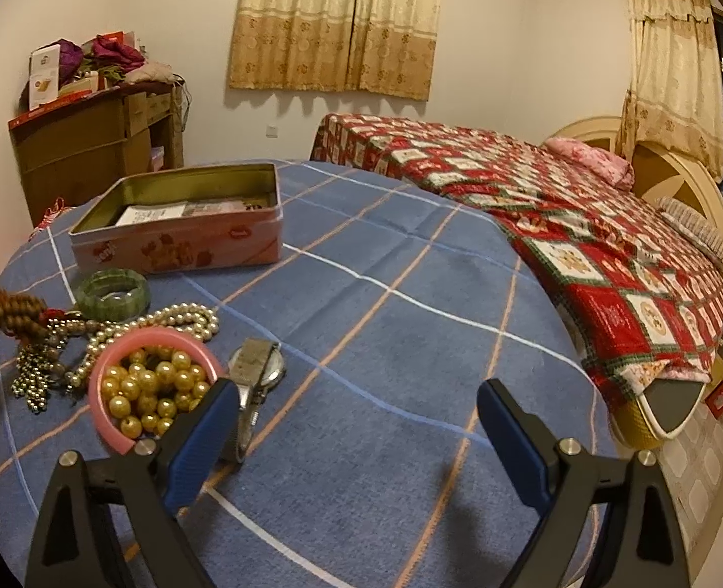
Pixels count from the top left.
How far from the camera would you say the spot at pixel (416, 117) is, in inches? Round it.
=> 90 in.
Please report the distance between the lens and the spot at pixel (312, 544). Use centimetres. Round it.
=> 9 cm.
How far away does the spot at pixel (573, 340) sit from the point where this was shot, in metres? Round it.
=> 0.30 m.
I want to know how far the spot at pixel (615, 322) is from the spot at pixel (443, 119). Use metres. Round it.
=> 2.64 m.
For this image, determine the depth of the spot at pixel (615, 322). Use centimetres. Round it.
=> 27 cm.
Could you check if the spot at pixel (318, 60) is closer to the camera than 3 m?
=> Yes.
